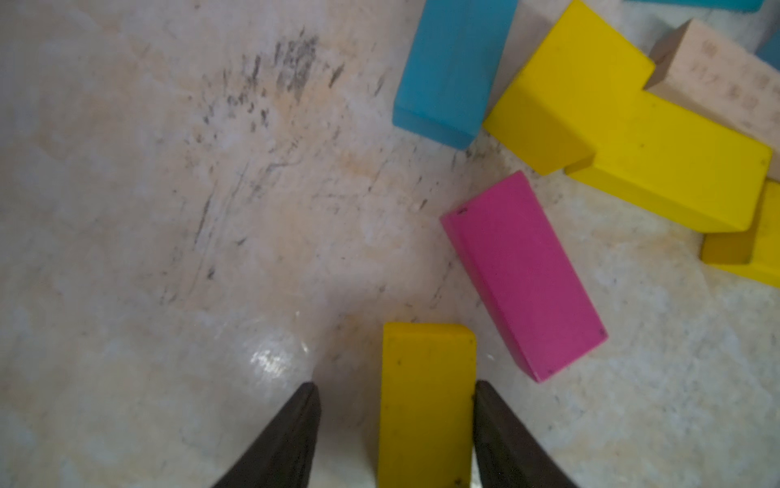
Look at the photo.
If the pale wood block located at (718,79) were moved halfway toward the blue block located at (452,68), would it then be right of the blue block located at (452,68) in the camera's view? Yes
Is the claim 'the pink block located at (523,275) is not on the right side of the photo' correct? No
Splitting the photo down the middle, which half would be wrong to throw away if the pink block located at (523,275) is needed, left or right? Right
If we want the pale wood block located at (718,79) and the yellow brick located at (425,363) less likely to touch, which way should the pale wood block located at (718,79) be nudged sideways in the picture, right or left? Right
